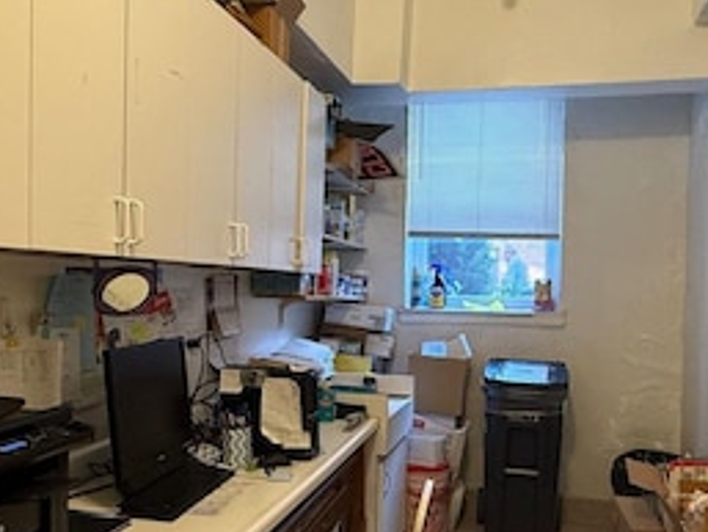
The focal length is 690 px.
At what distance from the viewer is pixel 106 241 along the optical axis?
1.60 m

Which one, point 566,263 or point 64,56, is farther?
point 566,263

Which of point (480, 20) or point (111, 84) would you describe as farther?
point (480, 20)

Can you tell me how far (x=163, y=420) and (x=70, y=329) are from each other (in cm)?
37

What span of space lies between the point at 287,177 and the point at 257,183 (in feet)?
1.07

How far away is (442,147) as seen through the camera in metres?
4.29

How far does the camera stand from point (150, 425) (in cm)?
196

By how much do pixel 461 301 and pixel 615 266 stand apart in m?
0.94

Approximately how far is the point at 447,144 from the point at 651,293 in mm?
1502

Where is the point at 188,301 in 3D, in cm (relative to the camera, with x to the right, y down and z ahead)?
(-63, 15, 266)

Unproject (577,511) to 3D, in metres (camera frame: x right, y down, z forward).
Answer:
(1.34, 1.48, 3.94)

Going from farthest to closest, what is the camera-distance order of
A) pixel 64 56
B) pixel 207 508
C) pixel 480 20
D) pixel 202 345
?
pixel 480 20
pixel 202 345
pixel 207 508
pixel 64 56

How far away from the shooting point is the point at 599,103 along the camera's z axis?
13.3 ft

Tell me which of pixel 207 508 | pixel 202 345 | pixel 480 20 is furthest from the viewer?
pixel 480 20

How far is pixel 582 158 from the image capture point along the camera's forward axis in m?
4.08

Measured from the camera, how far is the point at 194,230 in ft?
6.62

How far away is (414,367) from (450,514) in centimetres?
87

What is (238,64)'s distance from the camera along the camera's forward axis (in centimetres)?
229

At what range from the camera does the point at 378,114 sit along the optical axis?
14.1 feet

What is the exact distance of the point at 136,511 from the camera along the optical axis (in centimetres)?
173

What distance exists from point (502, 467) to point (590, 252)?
4.52 ft

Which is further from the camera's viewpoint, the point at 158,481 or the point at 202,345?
the point at 202,345

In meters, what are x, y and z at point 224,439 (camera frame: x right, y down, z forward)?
(-0.42, 0.58, 2.23)
